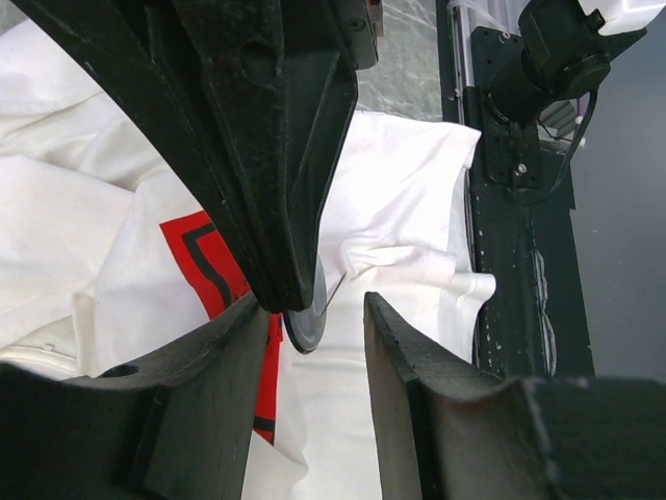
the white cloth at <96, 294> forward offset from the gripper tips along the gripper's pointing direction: 4.3 centimetres
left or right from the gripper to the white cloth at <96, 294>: left
